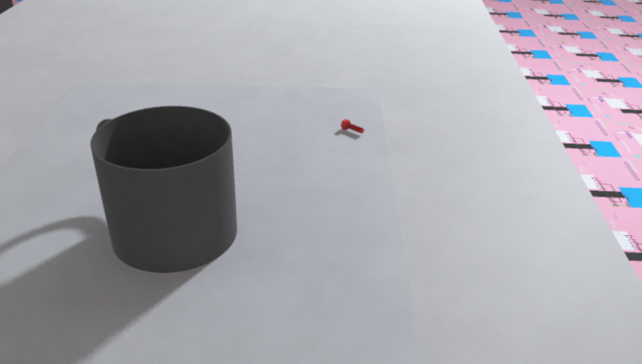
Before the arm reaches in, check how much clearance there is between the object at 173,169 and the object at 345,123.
about 17.6 centimeters
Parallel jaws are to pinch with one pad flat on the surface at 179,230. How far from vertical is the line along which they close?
about 89°
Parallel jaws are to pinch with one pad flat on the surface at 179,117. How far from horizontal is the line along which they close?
about 0°
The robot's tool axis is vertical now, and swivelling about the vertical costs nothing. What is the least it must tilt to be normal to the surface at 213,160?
about 89°
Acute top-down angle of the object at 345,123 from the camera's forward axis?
about 51°
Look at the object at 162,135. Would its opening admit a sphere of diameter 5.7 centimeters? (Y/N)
Y
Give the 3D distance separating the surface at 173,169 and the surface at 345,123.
about 26.7 centimeters
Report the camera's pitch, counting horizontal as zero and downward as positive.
about 32°
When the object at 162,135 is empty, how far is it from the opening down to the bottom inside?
about 8.3 centimeters
